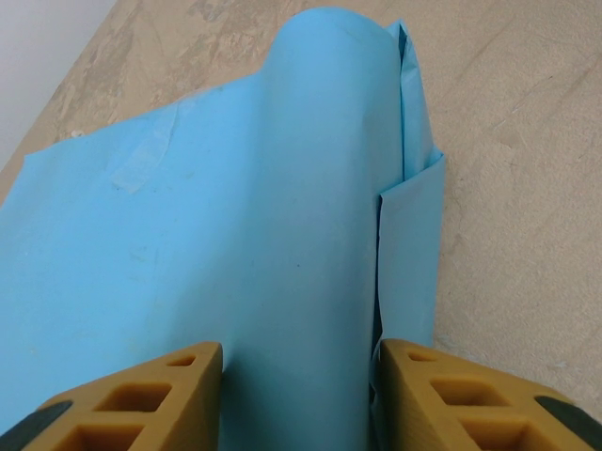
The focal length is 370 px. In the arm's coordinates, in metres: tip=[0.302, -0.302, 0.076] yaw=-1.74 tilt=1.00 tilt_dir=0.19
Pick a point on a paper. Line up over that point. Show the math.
Paper: pixel (236, 216)
Where the gripper would land: (300, 356)
Gap right in the picture ≈ -0.016 m
Gap up in the picture ≈ 0.039 m
Picture right, in the arm's axes = (cos(yaw), sin(yaw)) = (cos(-1.74), sin(-1.74)) = (-0.168, -0.986)
Picture up, in the arm's axes = (-sin(yaw), cos(yaw)) = (0.986, -0.168)
Move = gap right × picture right + gap up × picture up = -0.016 × (-0.168, -0.986) + 0.039 × (0.986, -0.168) = (0.041, 0.009) m
New position = tip + move = (0.302, -0.302) + (0.041, 0.009) = (0.343, -0.293) m
Length of the move = √(0.041² + 0.009²) = 0.042 m
Lined up to begin with (within 0.02 m)? 0.042 ≥ 0.02, so no
